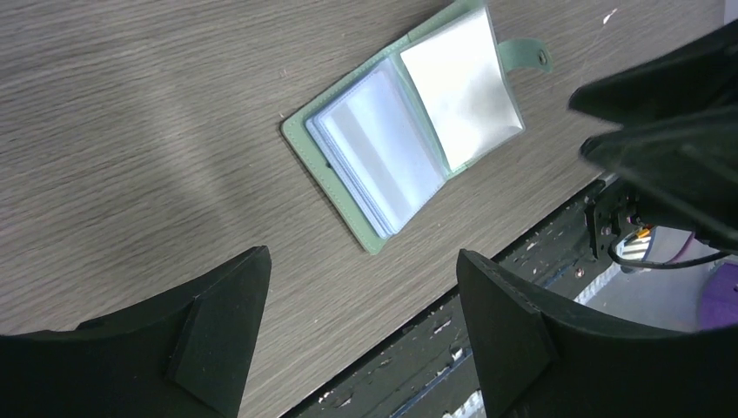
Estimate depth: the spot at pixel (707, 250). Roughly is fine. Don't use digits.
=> Twenty-three inches
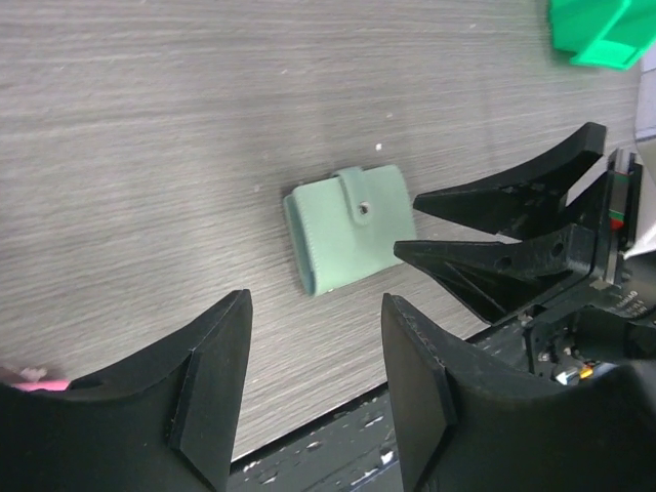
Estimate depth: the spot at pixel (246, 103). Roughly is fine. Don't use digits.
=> Twelve inches
